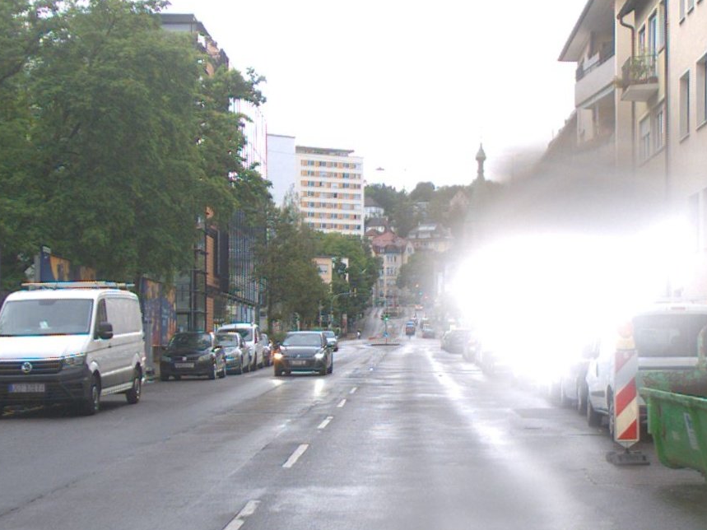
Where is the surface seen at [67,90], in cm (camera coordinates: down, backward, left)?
(-490, -4042, 847)

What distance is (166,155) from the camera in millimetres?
43248

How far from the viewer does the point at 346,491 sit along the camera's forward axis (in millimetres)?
11975

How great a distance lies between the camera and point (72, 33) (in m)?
44.0

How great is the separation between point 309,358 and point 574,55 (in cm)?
2212

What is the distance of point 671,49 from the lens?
38.6 metres

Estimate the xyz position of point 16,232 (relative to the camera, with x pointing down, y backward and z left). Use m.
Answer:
(-0.91, -40.45, 10.01)

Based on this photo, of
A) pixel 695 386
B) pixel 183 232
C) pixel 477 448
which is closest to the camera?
pixel 695 386

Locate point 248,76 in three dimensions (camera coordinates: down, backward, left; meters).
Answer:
(-7.61, -57.14, 4.41)

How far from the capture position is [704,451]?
40.5 ft

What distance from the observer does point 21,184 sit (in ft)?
135

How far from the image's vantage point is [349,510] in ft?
35.3

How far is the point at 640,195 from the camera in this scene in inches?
1746

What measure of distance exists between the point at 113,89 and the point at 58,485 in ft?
92.1

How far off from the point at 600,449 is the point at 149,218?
28.8 m

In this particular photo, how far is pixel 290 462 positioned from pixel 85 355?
10.7m

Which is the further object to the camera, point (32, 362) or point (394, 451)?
point (32, 362)

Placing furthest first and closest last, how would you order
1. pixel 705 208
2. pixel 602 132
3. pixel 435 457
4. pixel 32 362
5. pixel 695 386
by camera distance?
pixel 602 132 > pixel 705 208 > pixel 32 362 > pixel 435 457 > pixel 695 386

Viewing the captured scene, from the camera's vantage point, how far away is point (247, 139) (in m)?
55.5

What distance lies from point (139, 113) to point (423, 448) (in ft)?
89.0

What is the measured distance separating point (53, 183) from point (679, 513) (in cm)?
3495

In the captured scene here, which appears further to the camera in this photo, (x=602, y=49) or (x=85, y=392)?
(x=602, y=49)

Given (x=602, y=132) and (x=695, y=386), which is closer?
(x=695, y=386)
